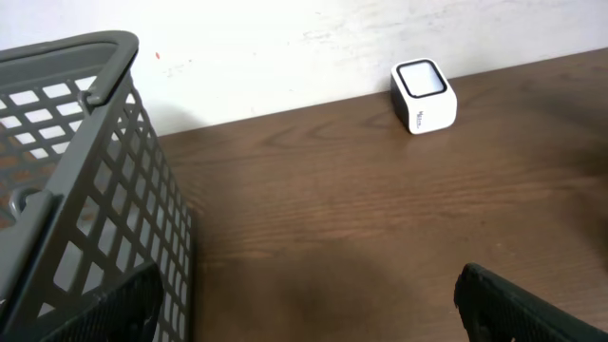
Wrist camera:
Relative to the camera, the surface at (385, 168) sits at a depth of twenty inches.
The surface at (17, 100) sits fifteen inches from the camera.
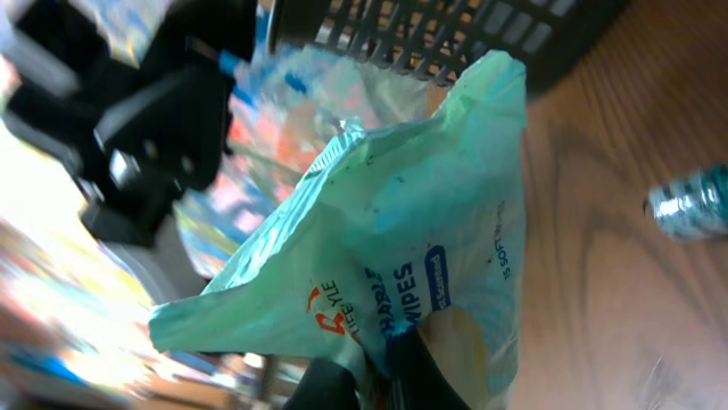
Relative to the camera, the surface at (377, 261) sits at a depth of three inches.
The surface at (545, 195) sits thirteen inches from the camera.
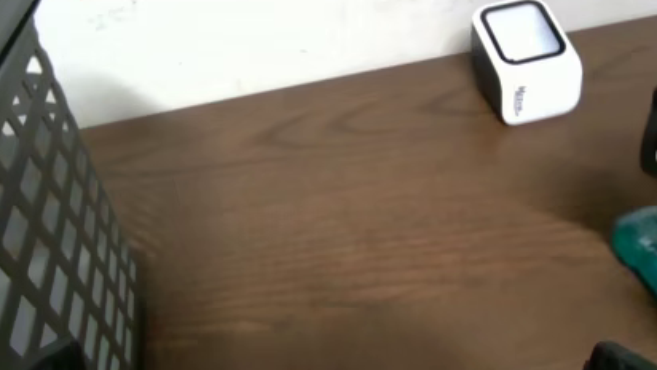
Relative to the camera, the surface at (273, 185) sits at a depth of twenty-one inches.
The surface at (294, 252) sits nineteen inches from the camera.
